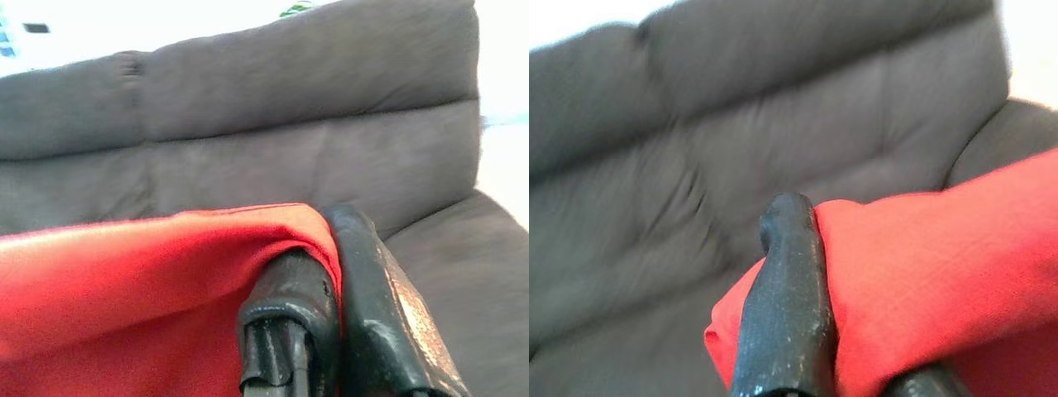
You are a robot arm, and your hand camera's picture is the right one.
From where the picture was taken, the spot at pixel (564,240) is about 630 mm away.
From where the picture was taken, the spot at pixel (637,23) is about 597 mm away.
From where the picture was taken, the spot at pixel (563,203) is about 627 mm away.
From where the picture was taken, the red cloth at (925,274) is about 54 mm away.
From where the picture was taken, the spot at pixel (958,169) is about 684 mm away.
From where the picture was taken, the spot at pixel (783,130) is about 654 mm away.
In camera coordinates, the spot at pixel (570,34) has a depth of 578 mm.
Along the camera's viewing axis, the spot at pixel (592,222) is 635 mm out.
